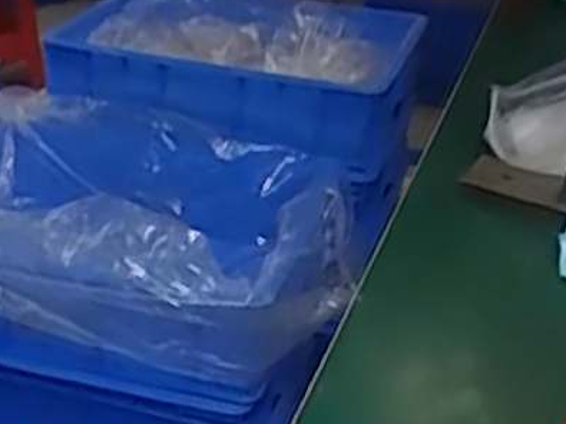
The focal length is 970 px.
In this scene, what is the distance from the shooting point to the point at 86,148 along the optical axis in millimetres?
1091

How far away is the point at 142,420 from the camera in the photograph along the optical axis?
866mm

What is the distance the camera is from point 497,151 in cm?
76.2

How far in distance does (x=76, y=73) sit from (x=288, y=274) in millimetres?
398

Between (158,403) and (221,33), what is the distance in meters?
0.538

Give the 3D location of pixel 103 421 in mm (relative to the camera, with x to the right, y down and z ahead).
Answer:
(-164, 192, 880)

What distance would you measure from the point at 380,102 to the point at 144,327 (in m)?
0.391

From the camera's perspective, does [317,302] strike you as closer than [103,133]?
Yes

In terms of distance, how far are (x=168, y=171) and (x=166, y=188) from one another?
0.020 meters

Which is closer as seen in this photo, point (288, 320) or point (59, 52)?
point (288, 320)

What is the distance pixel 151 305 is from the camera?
2.633ft

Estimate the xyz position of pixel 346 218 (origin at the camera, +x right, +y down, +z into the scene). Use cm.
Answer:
(6.2, 0.6, 97.1)

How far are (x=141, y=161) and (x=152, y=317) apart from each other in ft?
0.981

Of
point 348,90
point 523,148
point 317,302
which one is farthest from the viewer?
point 348,90

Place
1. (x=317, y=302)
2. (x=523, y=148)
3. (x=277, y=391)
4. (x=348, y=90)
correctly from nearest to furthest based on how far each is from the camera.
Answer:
(x=523, y=148) < (x=317, y=302) < (x=277, y=391) < (x=348, y=90)

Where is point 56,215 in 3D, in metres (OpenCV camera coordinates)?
(-0.201, 0.003, 0.850)

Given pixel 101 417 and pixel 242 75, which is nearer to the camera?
pixel 101 417

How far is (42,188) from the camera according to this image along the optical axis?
1.089m

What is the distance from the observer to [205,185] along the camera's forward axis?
104.8 centimetres

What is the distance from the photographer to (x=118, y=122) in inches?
42.32

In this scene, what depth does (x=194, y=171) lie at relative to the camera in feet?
3.460

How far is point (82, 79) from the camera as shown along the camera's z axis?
42.53 inches

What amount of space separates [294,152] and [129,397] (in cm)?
32.5
